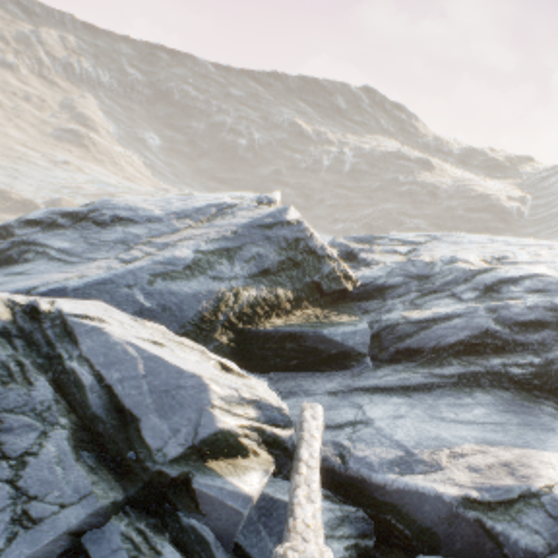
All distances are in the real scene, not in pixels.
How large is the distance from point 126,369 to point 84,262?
6.55m

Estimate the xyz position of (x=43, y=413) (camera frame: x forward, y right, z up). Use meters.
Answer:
(9.70, -3.36, -2.04)

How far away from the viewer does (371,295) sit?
18.7m

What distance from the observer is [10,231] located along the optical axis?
21560 millimetres

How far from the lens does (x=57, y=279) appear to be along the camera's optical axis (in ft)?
47.6

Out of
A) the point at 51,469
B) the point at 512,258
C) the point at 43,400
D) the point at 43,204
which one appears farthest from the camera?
the point at 43,204

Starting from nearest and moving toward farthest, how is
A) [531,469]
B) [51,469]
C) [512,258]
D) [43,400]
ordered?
[51,469], [43,400], [531,469], [512,258]

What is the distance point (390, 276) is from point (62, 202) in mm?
68332

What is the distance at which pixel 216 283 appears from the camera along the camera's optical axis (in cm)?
1487

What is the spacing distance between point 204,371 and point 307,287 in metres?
6.60

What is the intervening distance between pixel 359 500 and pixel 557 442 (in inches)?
179

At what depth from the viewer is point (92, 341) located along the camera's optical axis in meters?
10.6

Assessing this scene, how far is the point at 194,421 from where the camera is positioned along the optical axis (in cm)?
1007

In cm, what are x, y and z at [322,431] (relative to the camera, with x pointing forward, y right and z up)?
(1271, 93, -320)

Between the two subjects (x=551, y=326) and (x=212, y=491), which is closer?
(x=212, y=491)

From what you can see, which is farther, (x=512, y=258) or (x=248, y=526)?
(x=512, y=258)

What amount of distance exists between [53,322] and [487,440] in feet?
27.3

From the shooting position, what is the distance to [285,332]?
604 inches

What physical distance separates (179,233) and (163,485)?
8.95 metres

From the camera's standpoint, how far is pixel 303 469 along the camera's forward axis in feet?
32.5

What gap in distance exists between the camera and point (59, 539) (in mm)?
8426

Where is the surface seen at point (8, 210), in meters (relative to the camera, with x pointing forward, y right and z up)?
(77.45, -29.20, 6.98)

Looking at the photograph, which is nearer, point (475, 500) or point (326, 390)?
point (475, 500)
